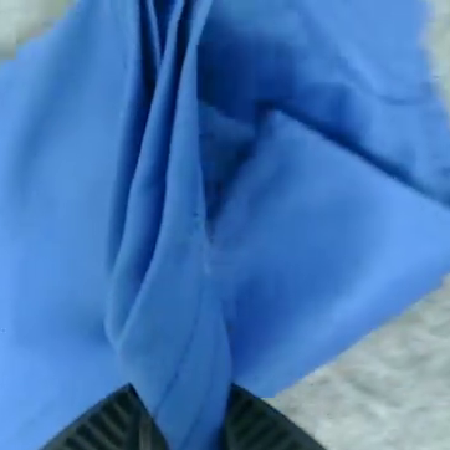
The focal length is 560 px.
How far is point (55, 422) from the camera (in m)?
0.187
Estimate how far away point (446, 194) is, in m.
0.168
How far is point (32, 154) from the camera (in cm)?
17.2
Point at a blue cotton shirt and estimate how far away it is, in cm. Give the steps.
Pixel: (327, 249)
Edges: (38, 36), (291, 384)
Apparent span = sqrt((291 - 38)^2 + (384 - 36)^2) = 430 px
Physical span: about 13.4 cm
Distance = focal length * physical span / apparent span = 560 * 13.4 / 430 = 17.5 cm
